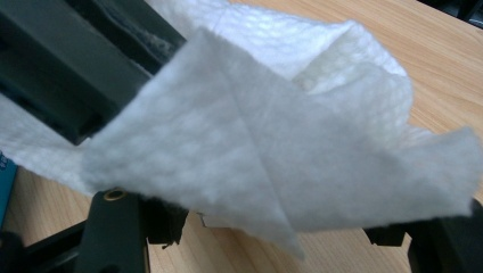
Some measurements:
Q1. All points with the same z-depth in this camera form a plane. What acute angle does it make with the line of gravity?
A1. 53°

